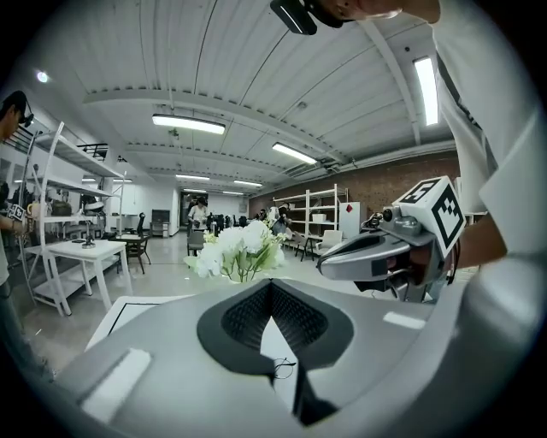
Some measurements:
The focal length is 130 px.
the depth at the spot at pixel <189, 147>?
Approx. 288.3 centimeters
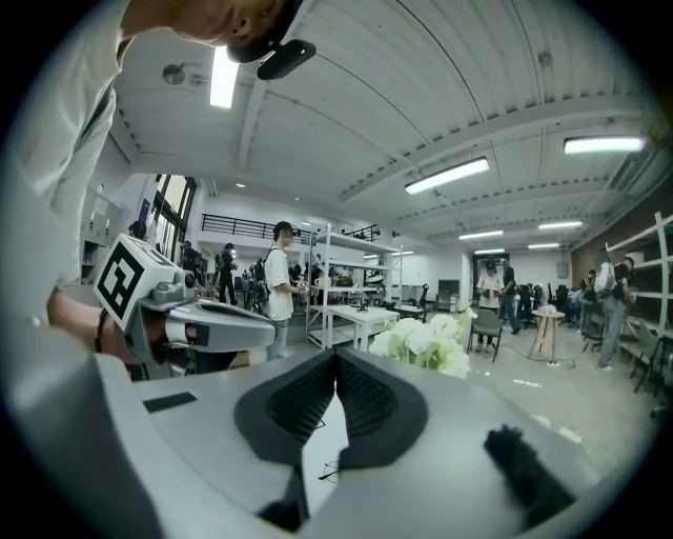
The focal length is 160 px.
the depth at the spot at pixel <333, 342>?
Approx. 253.6 centimeters
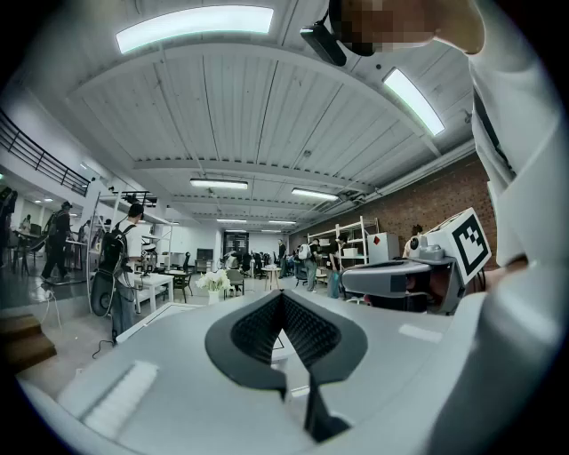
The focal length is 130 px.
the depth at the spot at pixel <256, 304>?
Approx. 8.2 centimeters
